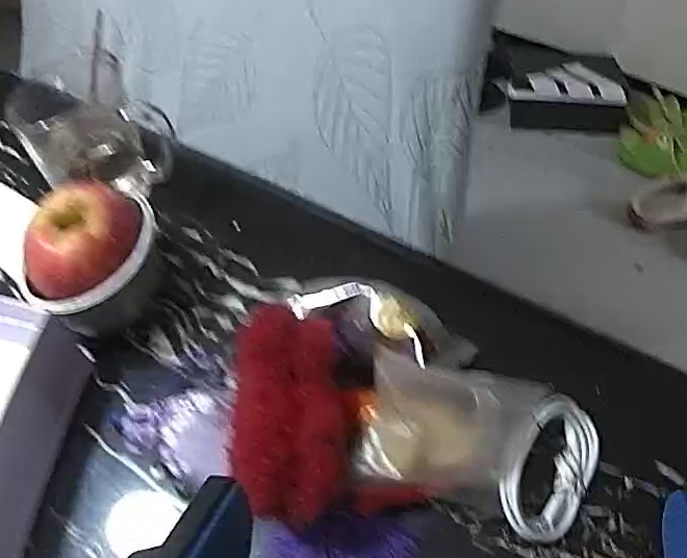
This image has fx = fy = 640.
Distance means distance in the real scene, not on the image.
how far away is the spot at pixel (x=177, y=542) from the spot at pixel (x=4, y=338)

0.377 m

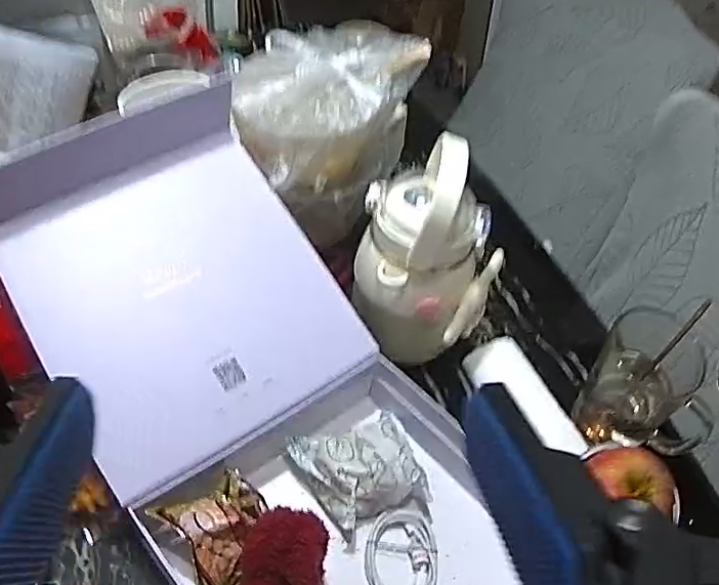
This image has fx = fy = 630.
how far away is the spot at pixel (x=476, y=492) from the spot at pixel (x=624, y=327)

0.171 m

